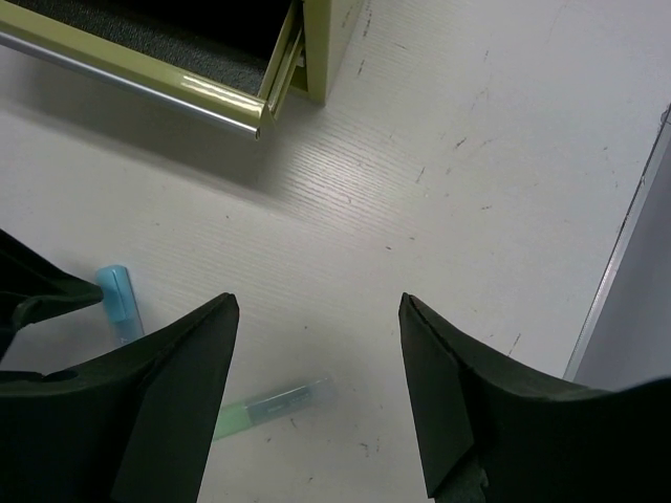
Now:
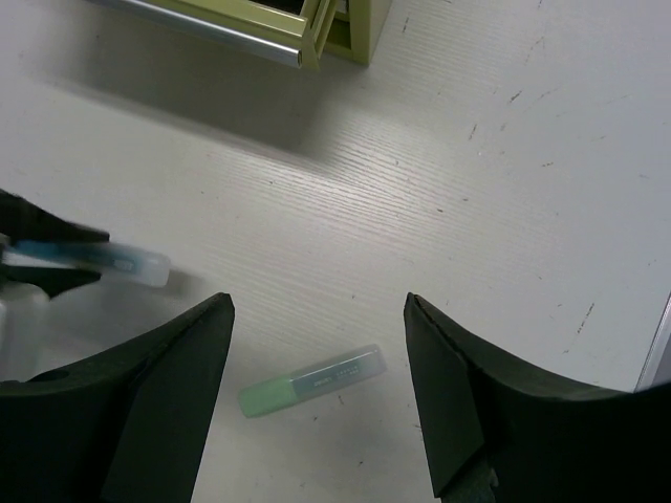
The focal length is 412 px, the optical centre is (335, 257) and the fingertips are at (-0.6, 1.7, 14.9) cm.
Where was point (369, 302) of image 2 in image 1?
[320, 332]
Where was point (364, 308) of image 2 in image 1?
[315, 338]
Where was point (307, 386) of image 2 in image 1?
[261, 412]
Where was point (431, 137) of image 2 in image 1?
[382, 178]
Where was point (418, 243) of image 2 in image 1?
[367, 278]
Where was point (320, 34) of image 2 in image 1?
[277, 101]
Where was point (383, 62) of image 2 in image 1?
[338, 101]
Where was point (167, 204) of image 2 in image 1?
[120, 235]
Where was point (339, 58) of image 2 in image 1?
[295, 97]
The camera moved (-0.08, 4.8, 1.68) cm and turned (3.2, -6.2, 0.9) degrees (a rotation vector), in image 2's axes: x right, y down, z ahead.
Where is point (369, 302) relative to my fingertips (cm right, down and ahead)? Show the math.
Same point in image 1: (320, 332)
Lens distortion: small
With the camera's turn undone = (320, 332) rotated by (-3.2, 6.2, -0.9) degrees = (366, 356)
Parallax in y = 356 - 302 = 54 px
Pixels from centre = 356 - 257 = 99 px
Depth = (focal length * move down - pixels from centre * move ahead) / parallax = (412 * 4.8 - 99 * 1.68) / 54 = (1977.6 - 166.32) / 54 = 1811.28 / 54 = 33.5 cm
Right of the camera = (x - centre x) * depth / focal length = (369 - 335) * 33.5 / 412 = 2.8 cm
Down from the camera = (y - centre y) * depth / focal length = (302 - 257) * 33.5 / 412 = 3.7 cm
Offset = (right, down, depth) - fingertips = (2.8, 3.7, 33.5) - (-0.6, 1.7, 14.9) = (3.4, 2.0, 18.6) cm
If I closed now, would that point be between the fingertips? no
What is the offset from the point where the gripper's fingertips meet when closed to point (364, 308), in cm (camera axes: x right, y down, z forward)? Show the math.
Same point in image 1: (315, 338)
Lens distortion: small
With the camera's turn undone = (315, 338) rotated by (-3.2, 6.2, -0.9) degrees = (361, 362)
Parallax in y = 362 - 308 = 54 px
Pixels from centre = 362 - 257 = 105 px
Depth = (focal length * move down - pixels from centre * move ahead) / parallax = (412 * 4.8 - 105 * 1.68) / 54 = (1977.6 - 176.4) / 54 = 1801.2 / 54 = 33.4 cm
Right of the camera = (x - centre x) * depth / focal length = (364 - 335) * 33.4 / 412 = 2.4 cm
Down from the camera = (y - centre y) * depth / focal length = (308 - 257) * 33.4 / 412 = 4.1 cm
Offset = (right, down, depth) - fingertips = (2.4, 4.1, 33.4) - (-0.6, 1.7, 14.9) = (3.0, 2.4, 18.5) cm
If I closed now, would that point be between the fingertips? no
